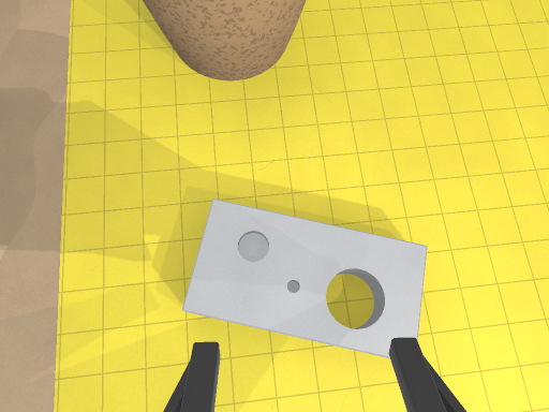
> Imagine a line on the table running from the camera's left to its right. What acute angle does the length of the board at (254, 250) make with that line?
~12°
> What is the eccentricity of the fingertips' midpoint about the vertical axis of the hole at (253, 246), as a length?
~3.7 centimeters
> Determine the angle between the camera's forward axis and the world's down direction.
~17°
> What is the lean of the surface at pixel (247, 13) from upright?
~8°
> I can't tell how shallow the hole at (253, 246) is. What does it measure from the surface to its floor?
~0.3 centimeters
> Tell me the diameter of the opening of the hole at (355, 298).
~2.0 centimeters
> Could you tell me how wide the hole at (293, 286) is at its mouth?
~0.4 centimeters
